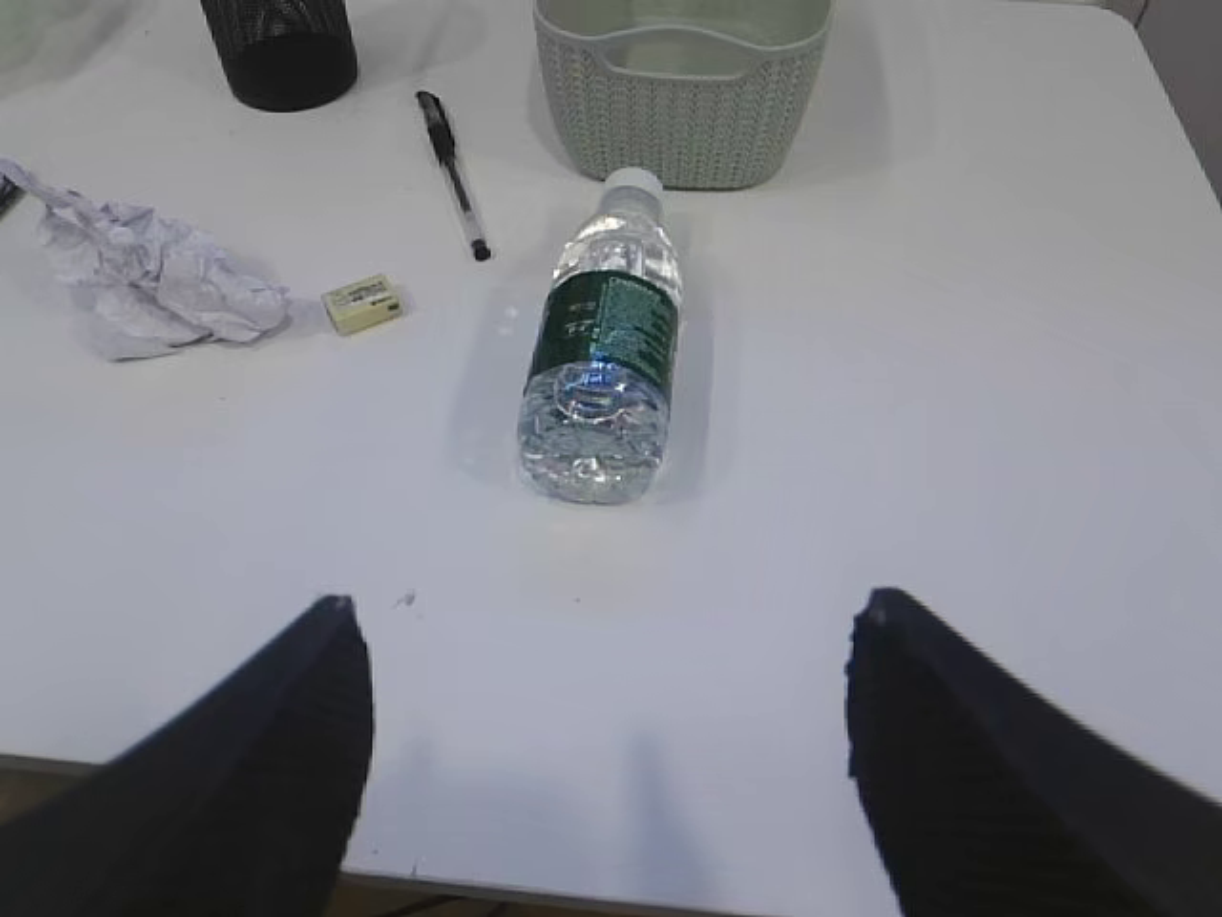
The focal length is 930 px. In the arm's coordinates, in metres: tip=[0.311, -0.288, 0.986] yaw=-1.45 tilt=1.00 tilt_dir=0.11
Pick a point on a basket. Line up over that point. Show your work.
Basket: at (678, 96)
Where the gripper would land: (594, 871)
Offset right in the picture ≈ 0.045 m
Offset up in the picture ≈ 0.340 m
Picture right, in the arm's axes = (cos(yaw), sin(yaw)) = (cos(-1.45), sin(-1.45)) = (0.121, -0.993)
Picture up, in the arm's axes = (-sin(yaw), cos(yaw)) = (0.993, 0.121)
Move = offset right × picture right + offset up × picture up = 0.045 × (0.121, -0.993) + 0.340 × (0.993, 0.121) = (0.343, -0.004) m
Goal = tip + move = (0.311, -0.288) + (0.343, -0.004) = (0.654, -0.292) m
Distance to move = √(0.343² + (-0.004)²) = 0.343 m
Lined up already (within 0.02 m)? 0.343 ≥ 0.02, so no
